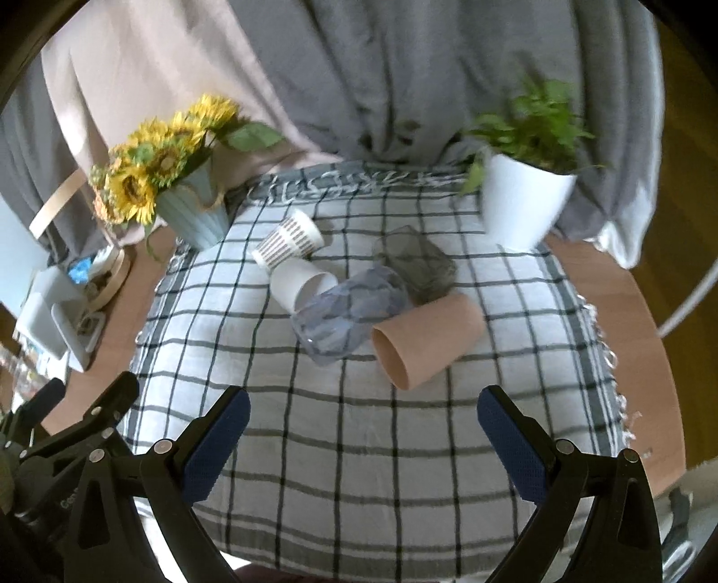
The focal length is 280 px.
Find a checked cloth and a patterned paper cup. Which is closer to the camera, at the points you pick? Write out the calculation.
Checked cloth: pixel (340, 430), depth ≈ 27.0 cm
Patterned paper cup: pixel (287, 242), depth ≈ 37.0 cm
Comparison: 27.0 < 37.0
Closer to the camera: checked cloth
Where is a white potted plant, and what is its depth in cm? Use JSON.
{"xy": [525, 206], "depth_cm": 31.4}
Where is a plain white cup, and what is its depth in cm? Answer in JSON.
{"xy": [298, 284], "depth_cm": 30.2}
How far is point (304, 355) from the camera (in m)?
0.325
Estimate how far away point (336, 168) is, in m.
0.493
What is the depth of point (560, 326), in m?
0.304
